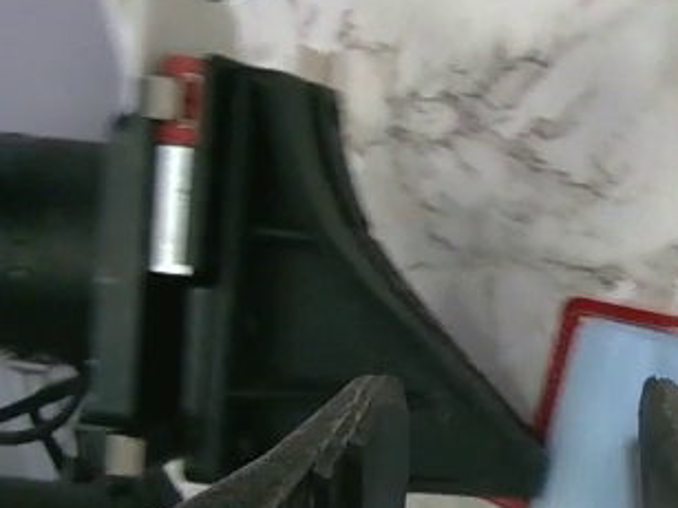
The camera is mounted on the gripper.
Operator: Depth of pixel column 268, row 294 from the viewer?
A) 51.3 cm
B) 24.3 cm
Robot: B)
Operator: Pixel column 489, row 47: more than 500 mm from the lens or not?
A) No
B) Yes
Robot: A)
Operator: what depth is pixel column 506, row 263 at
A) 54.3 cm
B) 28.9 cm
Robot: B)
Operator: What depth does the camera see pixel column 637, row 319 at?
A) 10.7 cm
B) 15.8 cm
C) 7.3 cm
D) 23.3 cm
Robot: D)
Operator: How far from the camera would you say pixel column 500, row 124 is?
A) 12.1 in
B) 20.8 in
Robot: A)
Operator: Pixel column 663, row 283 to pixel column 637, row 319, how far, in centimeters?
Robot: 1.1 cm.
